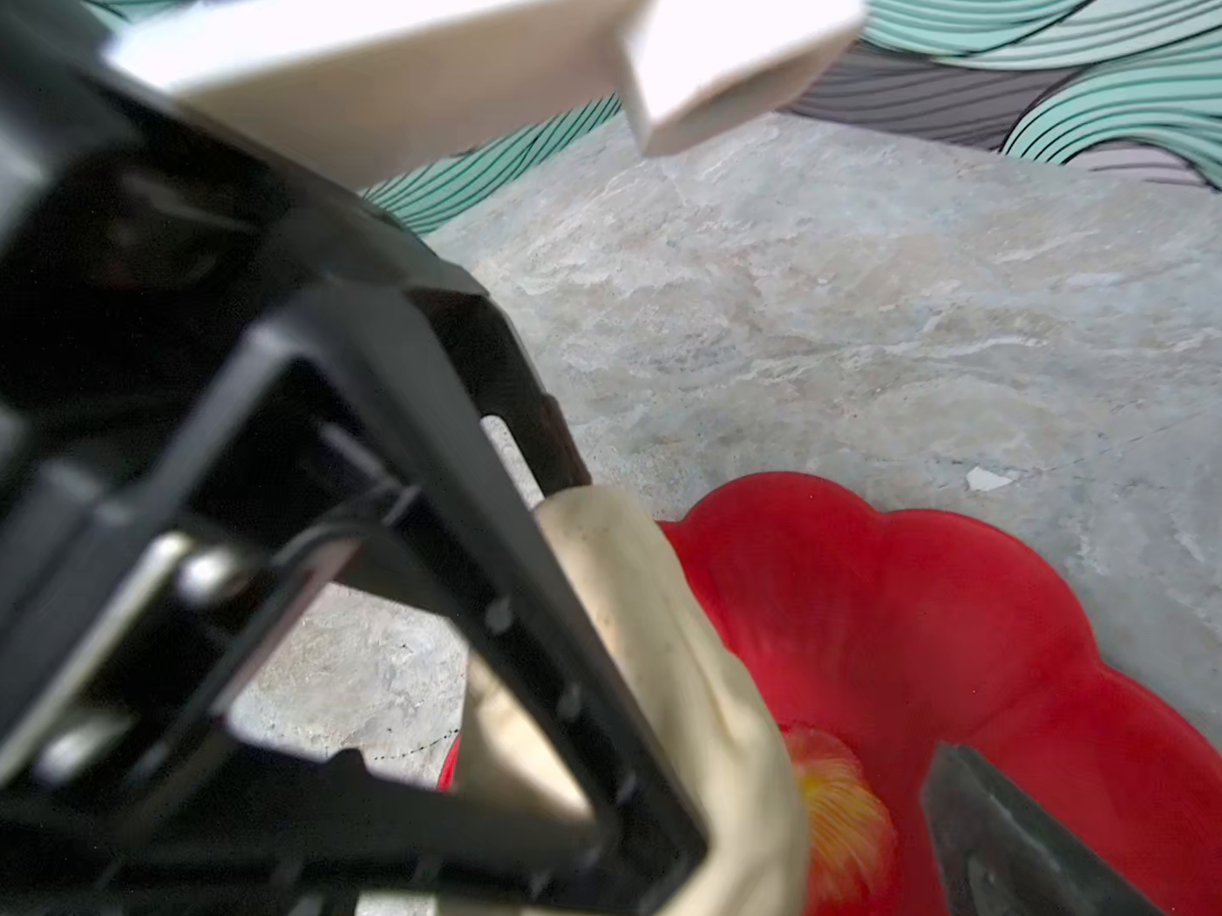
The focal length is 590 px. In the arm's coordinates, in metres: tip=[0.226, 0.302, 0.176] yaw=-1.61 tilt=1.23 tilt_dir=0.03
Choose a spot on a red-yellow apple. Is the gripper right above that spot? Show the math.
Red-yellow apple: at (843, 819)
Spot straight below the gripper: (641, 778)
Offset right in the image ≈ 0.040 m
Offset up in the image ≈ 0.016 m, ignoring height (the point only appears below the landing spot because of the viewpoint)
Image right, in the arm's axes = (cos(yaw), sin(yaw)) = (cos(-1.61), sin(-1.61)) = (-0.039, -0.999)
Image up, in the arm's axes = (-sin(yaw), cos(yaw)) = (0.999, -0.039)
Move = offset right × image right + offset up × image up = 0.040 × (-0.039, -0.999) + 0.016 × (0.999, -0.039) = (0.014, -0.041) m
Goal = tip + move = (0.226, 0.302) + (0.014, -0.041) = (0.240, 0.261) m
Length of the move = √(0.014² + (-0.041)²) = 0.043 m
Lined up (within 0.02 m)? 0.043 ≥ 0.02, so no
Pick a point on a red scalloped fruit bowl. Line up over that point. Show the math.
Red scalloped fruit bowl: at (1055, 651)
Spot straight below the gripper: (641, 778)
Offset right in the image ≈ 0.129 m
Offset up in the image ≈ 0.066 m
Image right, in the arm's axes = (cos(yaw), sin(yaw)) = (cos(-1.61), sin(-1.61)) = (-0.039, -0.999)
Image up, in the arm's axes = (-sin(yaw), cos(yaw)) = (0.999, -0.039)
Move = offset right × image right + offset up × image up = 0.129 × (-0.039, -0.999) + 0.066 × (0.999, -0.039) = (0.061, -0.131) m
Goal = tip + move = (0.226, 0.302) + (0.061, -0.131) = (0.287, 0.171) m
Length of the move = √(0.061² + (-0.131)²) = 0.145 m
Lined up before moving (within 0.02 m)? 0.145 ≥ 0.02, so no
